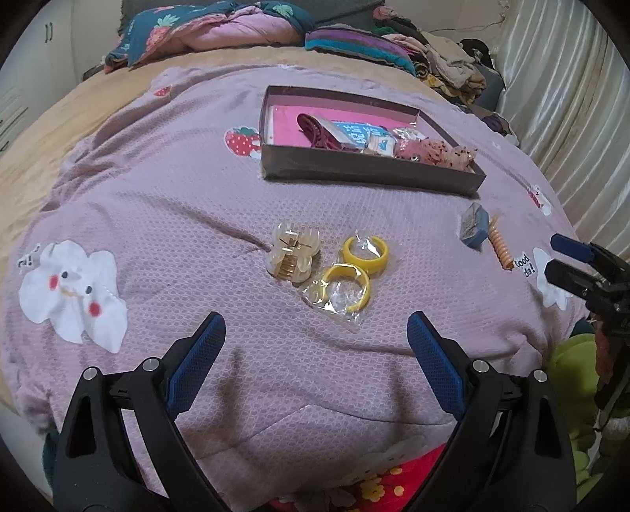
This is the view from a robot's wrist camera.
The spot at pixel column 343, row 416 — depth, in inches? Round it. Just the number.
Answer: 5
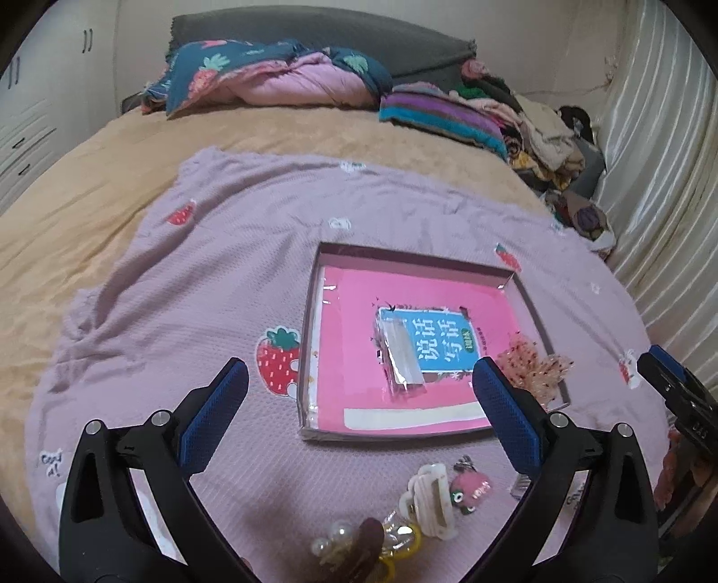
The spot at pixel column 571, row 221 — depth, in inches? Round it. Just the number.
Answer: 47
